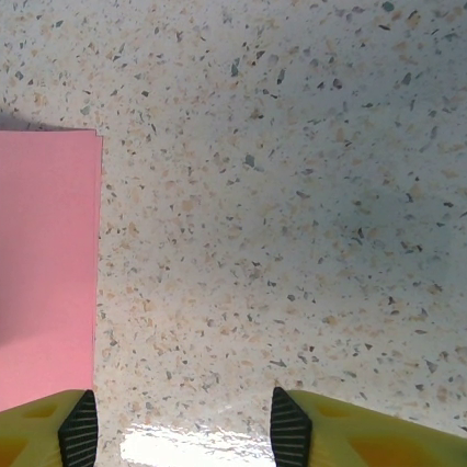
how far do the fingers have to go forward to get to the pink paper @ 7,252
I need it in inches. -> 3.7 inches
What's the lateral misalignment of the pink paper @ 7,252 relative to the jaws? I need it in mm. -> Left 75 millimeters
